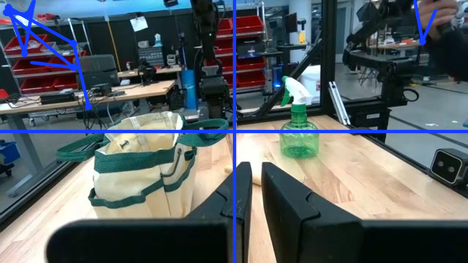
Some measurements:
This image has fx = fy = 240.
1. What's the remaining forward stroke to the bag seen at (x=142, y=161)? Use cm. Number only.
13.4
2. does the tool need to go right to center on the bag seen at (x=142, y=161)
No
